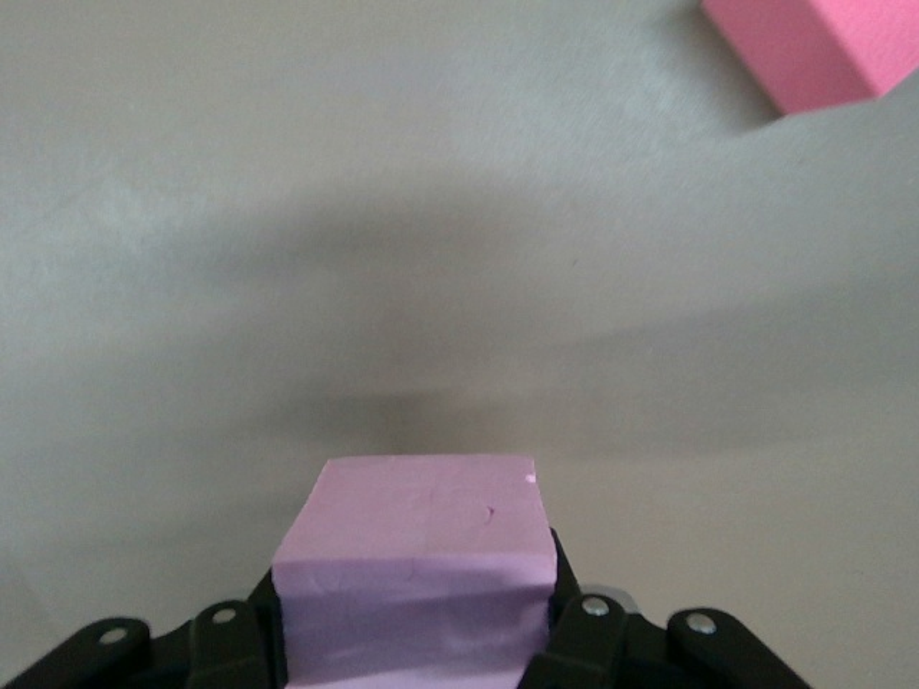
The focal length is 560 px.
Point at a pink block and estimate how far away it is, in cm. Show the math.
Location: (412, 567)
Edges: (273, 572), (554, 572)
Apparent size = 554 - 273 = 281 px
True size ≈ 6.1 cm
Distance = focal length · true size / apparent size = 560 · 6.1 / 281 = 12.2 cm
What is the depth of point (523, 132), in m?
0.233
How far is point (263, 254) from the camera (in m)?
0.257
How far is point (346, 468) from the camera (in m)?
0.166
